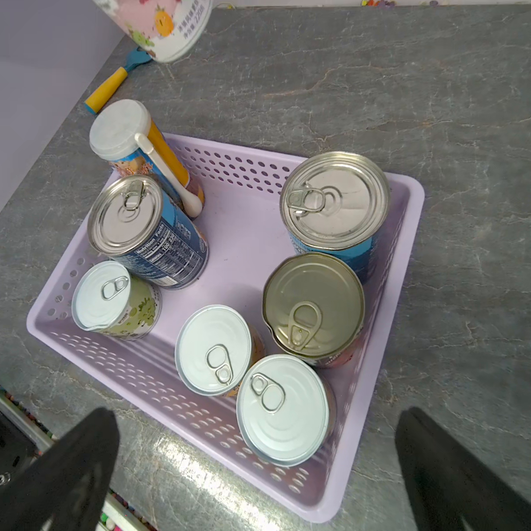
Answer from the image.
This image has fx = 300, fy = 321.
Prompt: Test: the blue soup can near (143, 232) width greater than 17cm?
[A] No
[B] Yes
Response: A

Prompt: Test: the pale-lidded can near (336, 194) width greater than 18cm?
[A] Yes
[B] No
Response: B

Prompt: How far are the pale-lidded can near (336, 194) and the blue soup can near (143, 232) from each other?
[A] 8.0cm
[B] 1.7cm
[C] 3.7cm
[D] 17.5cm
Response: D

Prompt: Which one is closer up, the pale-lidded can near (336, 194) or the blue soup can near (143, 232)?
[A] the pale-lidded can
[B] the blue soup can
Response: A

